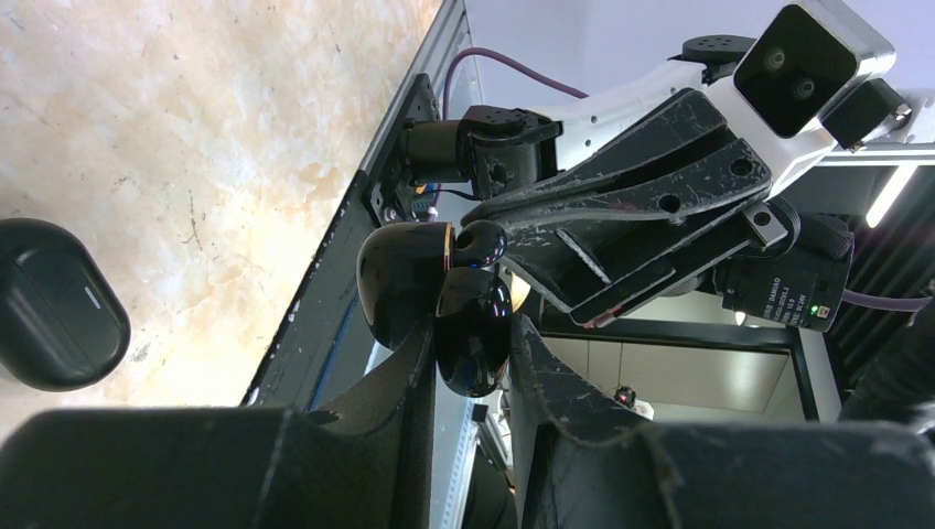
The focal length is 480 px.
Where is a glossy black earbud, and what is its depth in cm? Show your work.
Position in the image: (475, 305)
Edges: (468, 396), (476, 269)
Size in pixels = sqrt((476 - 468)^2 + (396 - 269)^2) = 127 px
Physical size ≈ 3.7 cm
Distance from the camera = focal length * physical size / size in pixels = 480 * 3.7 / 127 = 14.0 cm
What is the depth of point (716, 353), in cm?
429.1
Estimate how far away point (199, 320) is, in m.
0.251
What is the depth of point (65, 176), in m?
0.185
